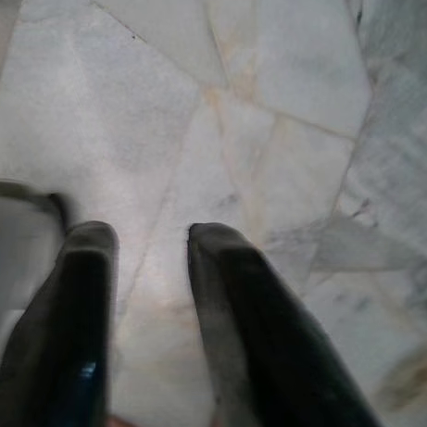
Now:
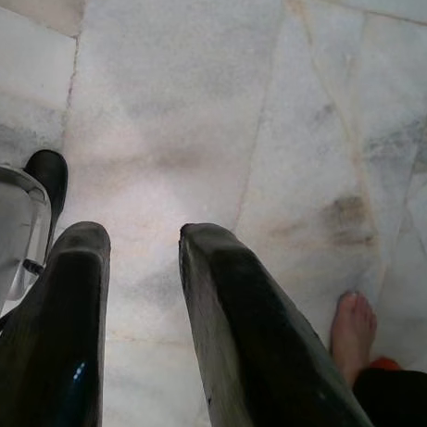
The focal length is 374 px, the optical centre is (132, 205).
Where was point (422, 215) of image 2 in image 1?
[317, 311]
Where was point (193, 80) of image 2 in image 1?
[101, 153]
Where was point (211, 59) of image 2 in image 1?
[121, 136]
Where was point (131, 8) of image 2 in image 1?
[48, 78]
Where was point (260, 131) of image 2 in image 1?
[163, 211]
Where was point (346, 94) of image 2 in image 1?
[252, 187]
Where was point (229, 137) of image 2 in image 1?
[131, 212]
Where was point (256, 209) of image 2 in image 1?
[150, 284]
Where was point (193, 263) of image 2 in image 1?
on the gripper
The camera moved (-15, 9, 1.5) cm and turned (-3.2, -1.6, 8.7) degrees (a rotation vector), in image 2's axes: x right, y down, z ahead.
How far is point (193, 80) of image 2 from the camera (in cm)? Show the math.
In image 1: (101, 153)
Lens distortion: small
Without the rotation = (101, 153) rotated by (3.2, 1.6, -8.7) degrees = (102, 136)
Shift in x = 102 − 193 = -91 px
Pixels from centre = 102 − 132 = -30 px
Depth = (focal length × move right − pixels from centre × move ahead) / shift = (374 × (-15) − (-30) × 1.5) / (-91) = (-5610 − (-45)) / (-91) = -5565 / (-91) = 61.2 cm
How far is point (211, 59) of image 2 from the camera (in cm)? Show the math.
In image 1: (121, 136)
Lens distortion: small
Without the rotation = (121, 136) rotated by (3.2, 1.6, -8.7) degrees = (119, 116)
Shift in x = 119 − 211 = -92 px
Pixels from centre = 119 − 132 = -13 px
Depth = (focal length × move right − pixels from centre × move ahead) / shift = (374 × (-15) − (-13) × 1.5) / (-92) = (-5610 − (-19.5)) / (-92) = -5590.5 / (-92) = 60.8 cm
